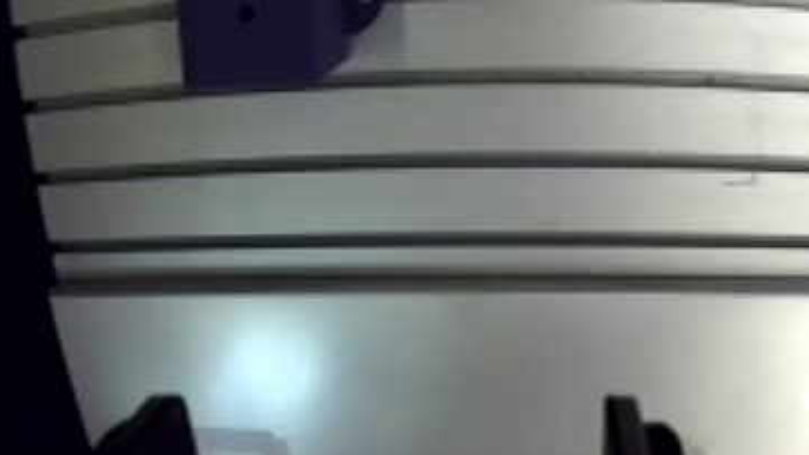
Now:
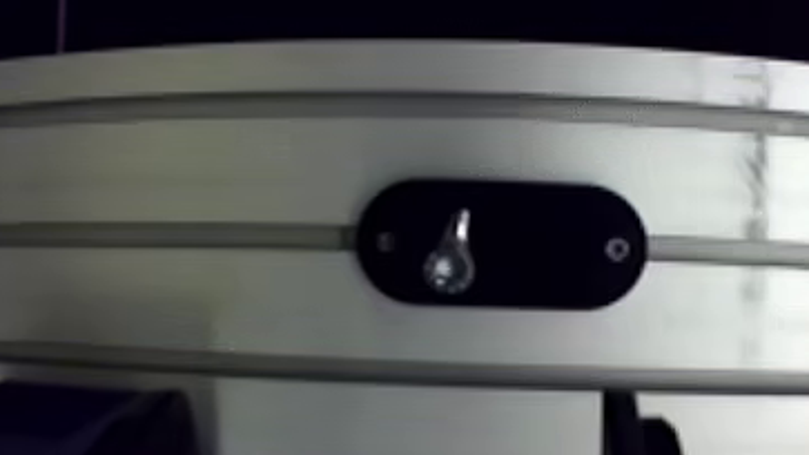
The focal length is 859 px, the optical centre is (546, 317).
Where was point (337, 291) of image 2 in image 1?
out of view
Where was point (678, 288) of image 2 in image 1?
out of view
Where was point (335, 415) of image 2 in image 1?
out of view
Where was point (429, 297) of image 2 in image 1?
out of view
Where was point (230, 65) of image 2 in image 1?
out of view
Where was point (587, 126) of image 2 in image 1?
out of view
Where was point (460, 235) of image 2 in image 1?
out of view
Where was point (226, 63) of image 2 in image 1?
out of view
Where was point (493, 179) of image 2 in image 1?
out of view
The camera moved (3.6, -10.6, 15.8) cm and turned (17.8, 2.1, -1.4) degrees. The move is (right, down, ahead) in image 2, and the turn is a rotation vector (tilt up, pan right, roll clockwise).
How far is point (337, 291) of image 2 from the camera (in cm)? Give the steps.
Match in image 1: out of view, so can't triangulate
Depth by eye ~ 31.4 cm
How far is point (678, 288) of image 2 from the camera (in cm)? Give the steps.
Match in image 1: out of view, so can't triangulate
Depth by eye ~ 31.7 cm
